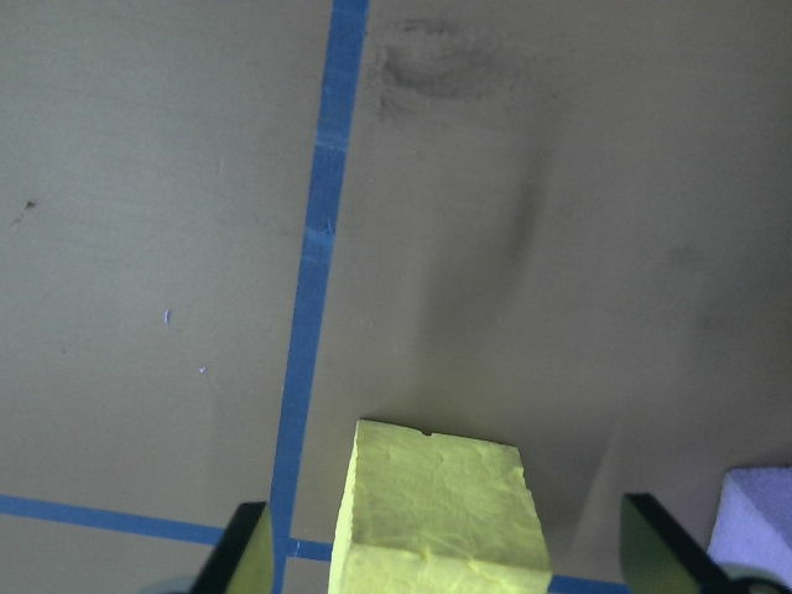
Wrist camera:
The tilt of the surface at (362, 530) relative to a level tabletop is 88°.
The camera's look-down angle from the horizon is 67°.
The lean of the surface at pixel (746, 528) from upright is 0°.
